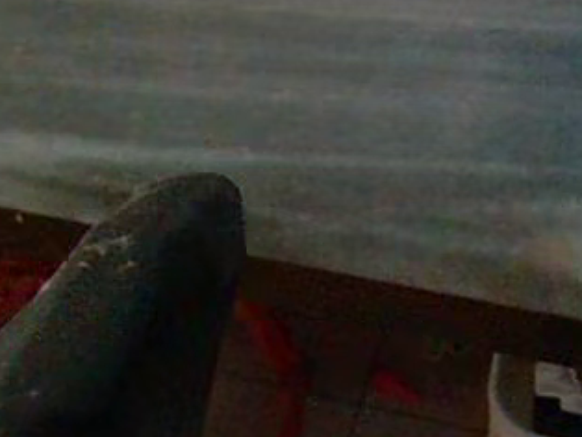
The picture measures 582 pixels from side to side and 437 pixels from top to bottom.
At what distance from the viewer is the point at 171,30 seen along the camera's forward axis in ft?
0.71

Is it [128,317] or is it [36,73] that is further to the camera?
[36,73]

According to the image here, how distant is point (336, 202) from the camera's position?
166mm

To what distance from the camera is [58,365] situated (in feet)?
0.21

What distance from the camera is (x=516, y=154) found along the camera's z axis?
168mm

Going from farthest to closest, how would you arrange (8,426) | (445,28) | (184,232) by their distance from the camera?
(445,28) > (184,232) > (8,426)

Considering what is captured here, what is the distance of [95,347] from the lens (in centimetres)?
6.7

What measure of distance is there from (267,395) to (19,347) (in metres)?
0.82

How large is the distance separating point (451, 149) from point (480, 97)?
0.068 ft

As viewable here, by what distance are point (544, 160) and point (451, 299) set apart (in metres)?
0.04

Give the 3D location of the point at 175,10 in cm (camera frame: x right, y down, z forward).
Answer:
(-3.3, -6.0, 22.2)

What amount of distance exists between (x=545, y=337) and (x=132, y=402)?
0.10 metres

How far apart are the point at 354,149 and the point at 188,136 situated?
40 mm

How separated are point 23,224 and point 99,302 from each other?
132 mm

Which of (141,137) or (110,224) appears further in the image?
(141,137)

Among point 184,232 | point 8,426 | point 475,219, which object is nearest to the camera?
point 8,426

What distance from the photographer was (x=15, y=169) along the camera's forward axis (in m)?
0.19

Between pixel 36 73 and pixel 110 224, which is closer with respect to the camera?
pixel 110 224

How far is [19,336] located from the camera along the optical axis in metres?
0.07

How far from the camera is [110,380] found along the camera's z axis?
6.6 cm

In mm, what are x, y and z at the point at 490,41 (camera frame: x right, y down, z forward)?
(54, -48, 197)

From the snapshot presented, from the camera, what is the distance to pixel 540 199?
159mm

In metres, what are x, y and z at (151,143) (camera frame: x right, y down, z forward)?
(-0.033, -0.018, 0.185)
